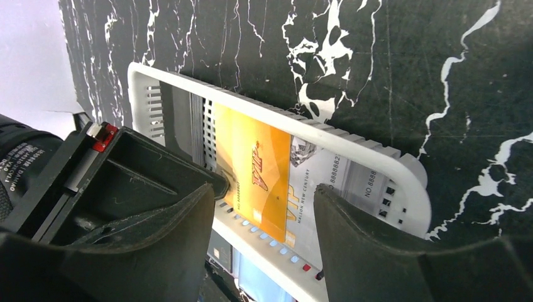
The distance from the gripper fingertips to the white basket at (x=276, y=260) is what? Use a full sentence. From the fingertips, the distance to the white basket comes to 2 inches.
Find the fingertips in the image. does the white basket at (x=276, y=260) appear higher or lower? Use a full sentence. In the image, the white basket at (x=276, y=260) appears lower than the fingertips.
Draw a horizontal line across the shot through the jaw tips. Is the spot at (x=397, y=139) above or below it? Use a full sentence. The spot at (x=397, y=139) appears above the jaw tips in the shot.
